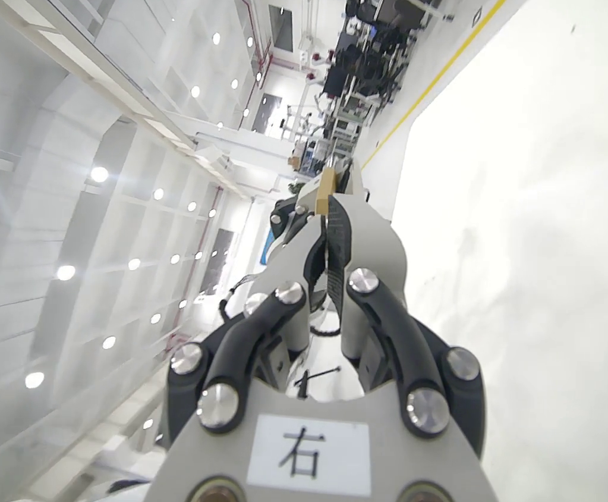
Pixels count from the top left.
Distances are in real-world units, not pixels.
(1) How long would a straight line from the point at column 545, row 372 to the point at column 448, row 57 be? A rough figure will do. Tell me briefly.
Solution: roughly 3.0 m
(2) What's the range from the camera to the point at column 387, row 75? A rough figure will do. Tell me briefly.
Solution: Looks like 4.0 m.
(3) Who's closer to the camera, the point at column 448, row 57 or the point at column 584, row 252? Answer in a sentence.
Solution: The point at column 584, row 252 is in front.
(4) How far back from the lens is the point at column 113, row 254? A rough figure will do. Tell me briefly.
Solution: About 4.1 m.
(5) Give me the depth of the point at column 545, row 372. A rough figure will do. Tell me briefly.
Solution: Close to 0.2 m.
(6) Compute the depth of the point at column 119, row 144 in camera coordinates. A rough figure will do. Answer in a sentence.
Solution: The point at column 119, row 144 sits about 3.6 m away.
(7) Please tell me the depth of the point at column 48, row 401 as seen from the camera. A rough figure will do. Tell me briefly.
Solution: Maybe 3.6 m.
